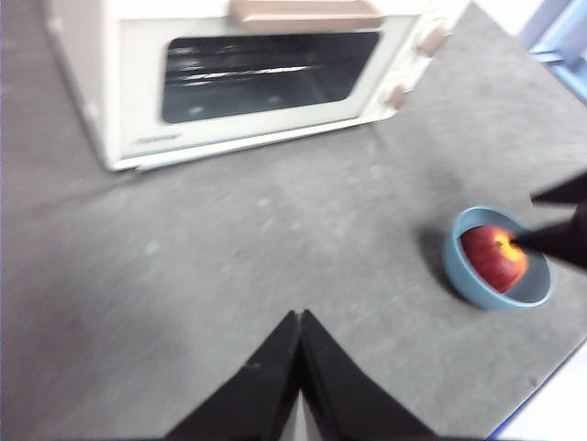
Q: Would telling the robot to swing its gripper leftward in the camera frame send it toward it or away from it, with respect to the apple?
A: Away from it.
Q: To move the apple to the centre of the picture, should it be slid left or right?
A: Left.
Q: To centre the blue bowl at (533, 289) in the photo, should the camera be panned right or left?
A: Right.
